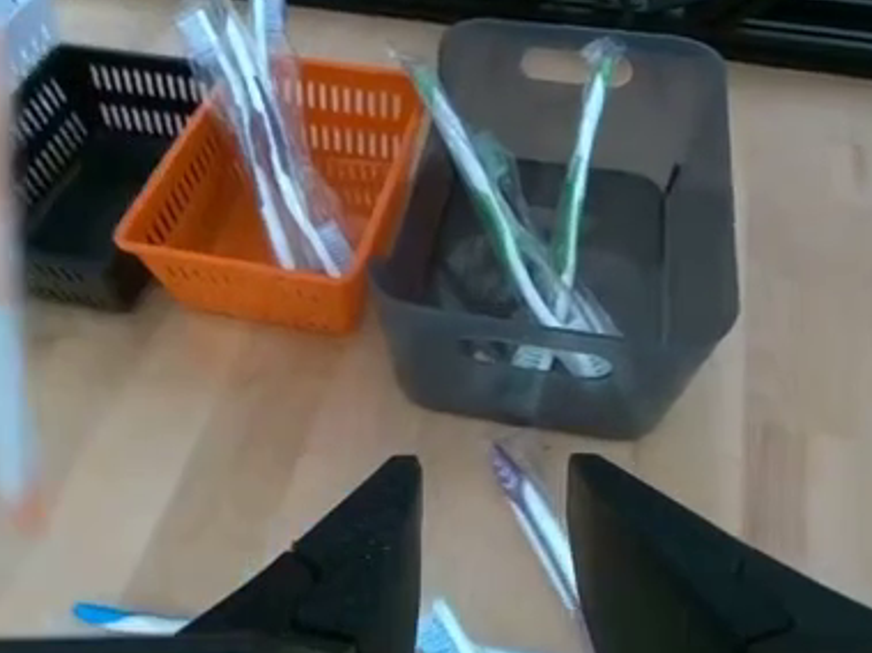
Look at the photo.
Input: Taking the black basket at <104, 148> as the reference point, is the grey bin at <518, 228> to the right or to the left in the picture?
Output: right
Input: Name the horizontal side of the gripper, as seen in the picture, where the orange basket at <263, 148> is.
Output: left
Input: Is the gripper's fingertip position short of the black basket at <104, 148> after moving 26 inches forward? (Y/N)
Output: N
